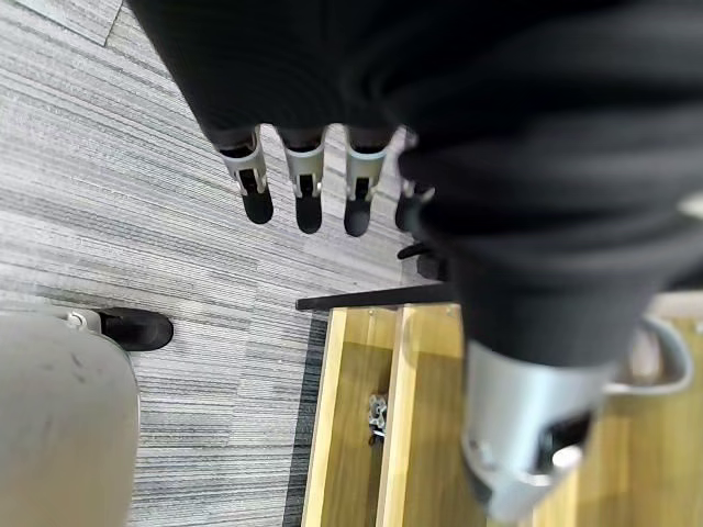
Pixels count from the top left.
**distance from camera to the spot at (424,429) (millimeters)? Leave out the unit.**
494

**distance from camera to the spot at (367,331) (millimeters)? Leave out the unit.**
676

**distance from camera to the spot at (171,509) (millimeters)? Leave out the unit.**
572

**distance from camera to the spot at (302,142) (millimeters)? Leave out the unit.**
130

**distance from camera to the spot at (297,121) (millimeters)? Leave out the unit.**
85

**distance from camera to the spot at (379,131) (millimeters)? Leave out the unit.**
100

